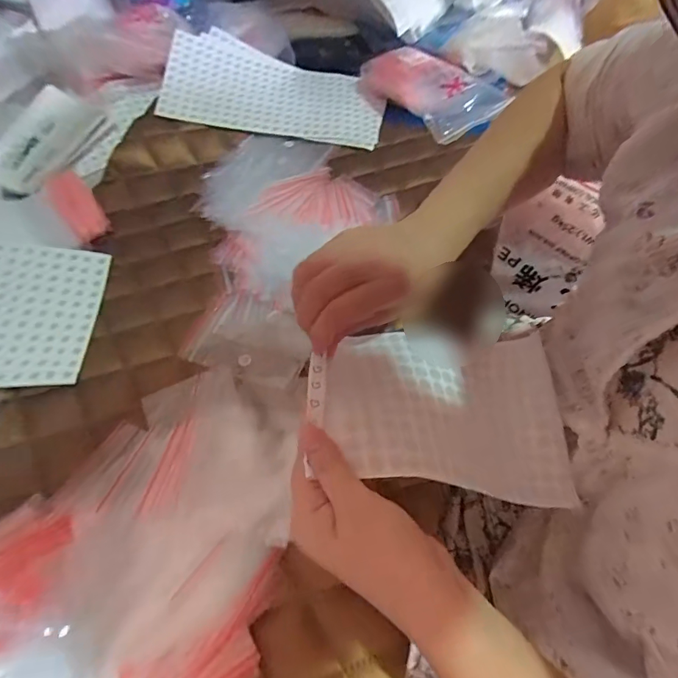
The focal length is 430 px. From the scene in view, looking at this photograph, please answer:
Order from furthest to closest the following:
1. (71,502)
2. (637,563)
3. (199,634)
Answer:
(71,502) → (199,634) → (637,563)

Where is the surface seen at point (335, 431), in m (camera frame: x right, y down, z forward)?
(-0.002, 0.054, 0.247)

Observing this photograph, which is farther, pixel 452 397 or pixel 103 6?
pixel 103 6

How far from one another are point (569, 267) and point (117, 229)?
25.10 inches

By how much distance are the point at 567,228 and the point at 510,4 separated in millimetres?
310

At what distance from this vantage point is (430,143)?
49.0 cm

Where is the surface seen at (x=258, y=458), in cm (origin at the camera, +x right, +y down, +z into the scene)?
(-5.6, 8.4, 29.9)

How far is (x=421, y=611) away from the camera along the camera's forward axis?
19.1 centimetres

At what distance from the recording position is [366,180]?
0.458m

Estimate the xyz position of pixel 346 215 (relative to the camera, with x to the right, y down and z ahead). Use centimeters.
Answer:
(0.7, -12.1, 41.9)

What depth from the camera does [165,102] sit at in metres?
0.475

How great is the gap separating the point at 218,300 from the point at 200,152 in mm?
211

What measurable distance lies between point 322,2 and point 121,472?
2.186 ft

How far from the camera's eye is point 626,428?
245 millimetres

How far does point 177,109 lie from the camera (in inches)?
18.93

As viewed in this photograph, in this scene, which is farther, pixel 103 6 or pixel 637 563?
pixel 103 6

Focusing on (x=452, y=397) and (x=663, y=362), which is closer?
(x=663, y=362)

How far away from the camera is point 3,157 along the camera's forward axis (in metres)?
0.482

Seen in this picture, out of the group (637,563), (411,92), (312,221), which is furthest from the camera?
(411,92)

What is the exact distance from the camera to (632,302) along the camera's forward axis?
9.63 inches

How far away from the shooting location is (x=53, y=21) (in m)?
0.649

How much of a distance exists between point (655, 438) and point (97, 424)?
366 millimetres

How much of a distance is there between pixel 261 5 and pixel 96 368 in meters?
0.652
